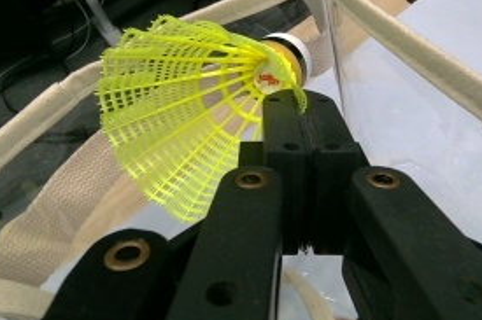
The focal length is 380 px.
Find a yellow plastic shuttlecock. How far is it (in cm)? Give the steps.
Location: (191, 74)
Endpoints: (124, 164), (246, 36)
Size in pixels = sqrt((246 - 124)^2 + (164 - 36)^2) = 177 px
True size ≈ 7.0 cm
Depth = focal length * true size / size in pixels = 380 * 7.0 / 177 = 15.0 cm
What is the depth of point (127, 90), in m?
0.145
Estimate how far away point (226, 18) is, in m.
0.151
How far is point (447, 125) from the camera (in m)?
0.332
